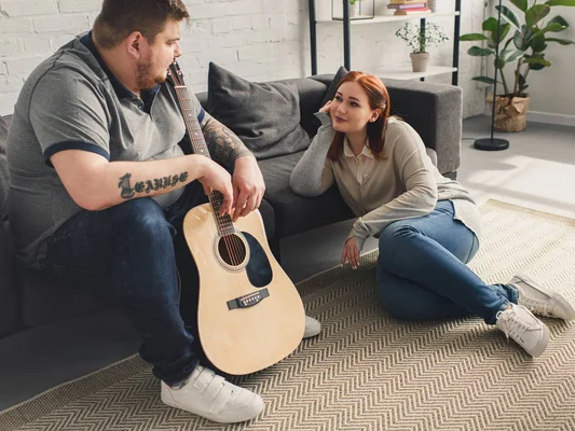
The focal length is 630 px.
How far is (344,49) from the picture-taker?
3.24 meters

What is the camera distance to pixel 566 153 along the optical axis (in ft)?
12.0

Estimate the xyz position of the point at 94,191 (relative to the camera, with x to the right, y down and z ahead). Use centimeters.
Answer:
(-43, -5, 141)

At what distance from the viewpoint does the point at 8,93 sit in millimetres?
2485

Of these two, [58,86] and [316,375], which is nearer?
[58,86]

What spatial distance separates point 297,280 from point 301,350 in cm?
47

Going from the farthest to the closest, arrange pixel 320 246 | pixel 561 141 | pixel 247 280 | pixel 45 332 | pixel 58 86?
pixel 561 141, pixel 320 246, pixel 45 332, pixel 247 280, pixel 58 86

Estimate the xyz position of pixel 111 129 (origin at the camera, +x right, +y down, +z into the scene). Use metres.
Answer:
(-0.43, -0.21, 1.54)

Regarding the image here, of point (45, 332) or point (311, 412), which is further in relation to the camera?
point (45, 332)

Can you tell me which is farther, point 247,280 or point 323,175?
point 323,175

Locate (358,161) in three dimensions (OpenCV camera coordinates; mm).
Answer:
(237, -181, 2087)

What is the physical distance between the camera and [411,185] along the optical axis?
197 centimetres

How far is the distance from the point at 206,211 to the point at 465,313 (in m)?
0.86

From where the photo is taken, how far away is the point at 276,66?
11.0 feet

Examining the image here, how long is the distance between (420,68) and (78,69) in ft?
8.98

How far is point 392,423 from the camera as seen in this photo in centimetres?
149

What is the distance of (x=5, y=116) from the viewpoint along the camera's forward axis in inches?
87.6

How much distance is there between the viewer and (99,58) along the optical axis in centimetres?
154

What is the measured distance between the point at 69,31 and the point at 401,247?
1676mm

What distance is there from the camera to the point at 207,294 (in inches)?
62.8

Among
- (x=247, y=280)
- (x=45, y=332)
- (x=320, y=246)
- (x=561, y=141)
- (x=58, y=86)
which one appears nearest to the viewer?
(x=58, y=86)

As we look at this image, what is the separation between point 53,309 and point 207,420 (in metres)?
0.51

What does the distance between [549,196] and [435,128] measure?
81 cm
